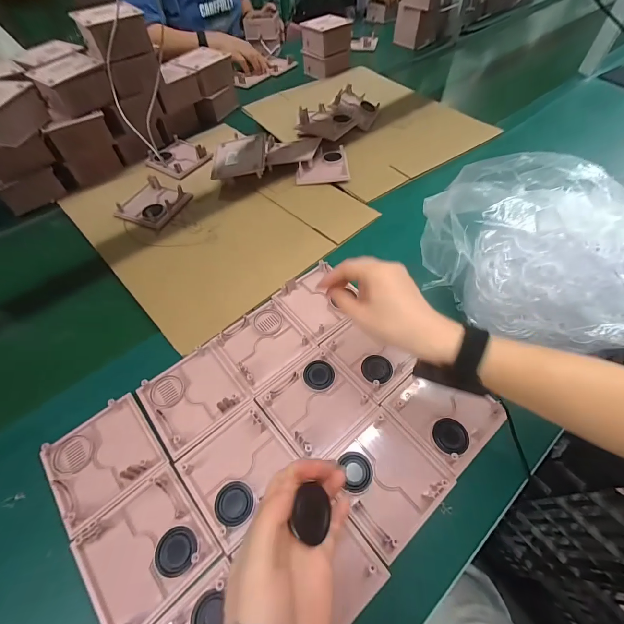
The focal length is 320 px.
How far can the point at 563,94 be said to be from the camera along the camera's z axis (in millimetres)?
819

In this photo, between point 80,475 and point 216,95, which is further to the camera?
point 216,95

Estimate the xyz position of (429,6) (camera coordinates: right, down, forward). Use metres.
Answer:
(0.365, -0.946, 0.984)

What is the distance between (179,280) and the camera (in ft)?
1.567

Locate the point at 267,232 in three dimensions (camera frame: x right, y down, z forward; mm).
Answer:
(-79, -142, 565)

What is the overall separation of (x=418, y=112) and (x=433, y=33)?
0.500m

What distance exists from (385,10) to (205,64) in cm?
90.4

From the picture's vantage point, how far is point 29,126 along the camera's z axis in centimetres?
56.3

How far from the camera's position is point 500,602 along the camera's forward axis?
18.37 inches

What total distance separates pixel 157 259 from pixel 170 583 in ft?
1.342

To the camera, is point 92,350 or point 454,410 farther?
point 92,350

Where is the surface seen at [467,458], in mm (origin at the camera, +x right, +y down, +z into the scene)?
(170, 159, 346)

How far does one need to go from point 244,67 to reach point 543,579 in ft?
4.519

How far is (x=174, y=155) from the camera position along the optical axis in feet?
2.287

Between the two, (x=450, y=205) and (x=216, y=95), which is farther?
(x=216, y=95)

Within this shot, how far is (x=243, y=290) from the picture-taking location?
0.503 m

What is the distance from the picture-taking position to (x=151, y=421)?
381mm

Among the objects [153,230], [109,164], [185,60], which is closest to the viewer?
[153,230]

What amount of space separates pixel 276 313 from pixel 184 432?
7.53 inches

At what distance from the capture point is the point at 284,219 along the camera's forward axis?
0.584 m

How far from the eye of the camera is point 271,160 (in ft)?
2.219

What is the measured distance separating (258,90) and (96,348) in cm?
84.6

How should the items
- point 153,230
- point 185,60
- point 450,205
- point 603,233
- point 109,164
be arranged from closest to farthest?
point 603,233, point 450,205, point 153,230, point 109,164, point 185,60
